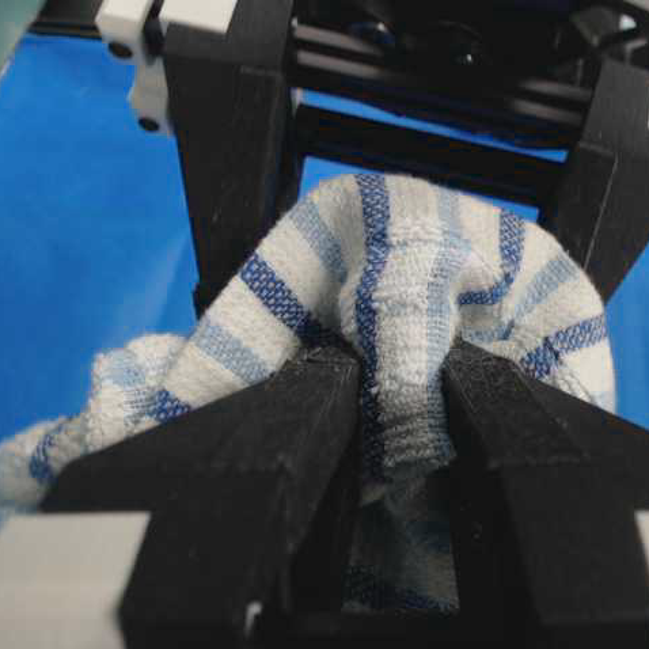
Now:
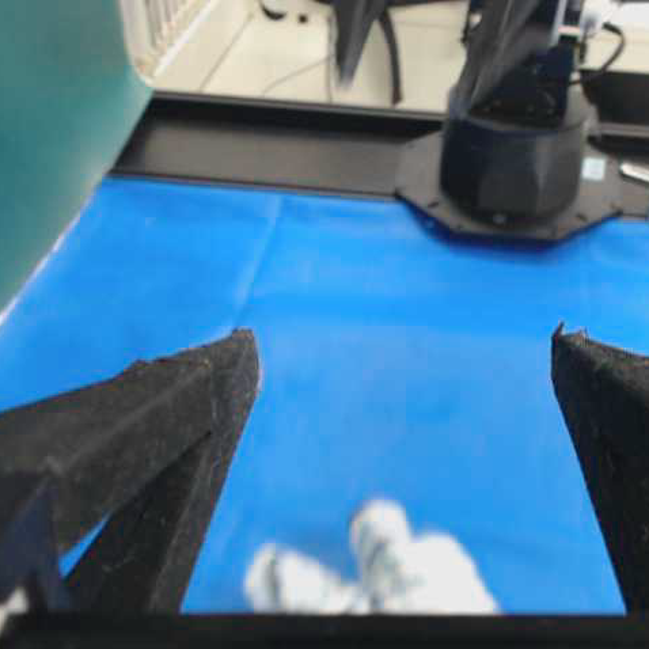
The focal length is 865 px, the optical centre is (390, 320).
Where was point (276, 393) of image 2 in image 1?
hidden
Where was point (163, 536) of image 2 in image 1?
on the gripper
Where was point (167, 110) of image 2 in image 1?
out of view
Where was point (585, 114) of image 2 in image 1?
out of view
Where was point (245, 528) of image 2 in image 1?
hidden
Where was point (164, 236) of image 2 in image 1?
[99, 117]
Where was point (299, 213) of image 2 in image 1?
hidden
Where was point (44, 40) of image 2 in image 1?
out of view
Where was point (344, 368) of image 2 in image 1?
hidden
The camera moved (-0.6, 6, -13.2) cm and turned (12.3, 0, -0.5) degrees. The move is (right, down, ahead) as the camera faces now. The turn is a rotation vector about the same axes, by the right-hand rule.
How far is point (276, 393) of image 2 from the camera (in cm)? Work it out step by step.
In image 1: hidden, so can't triangulate
Depth by eye: about 59.5 cm
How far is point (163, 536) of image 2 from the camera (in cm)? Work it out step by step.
In image 1: it moves with the camera, so can't triangulate
Depth by eye: about 13.1 cm
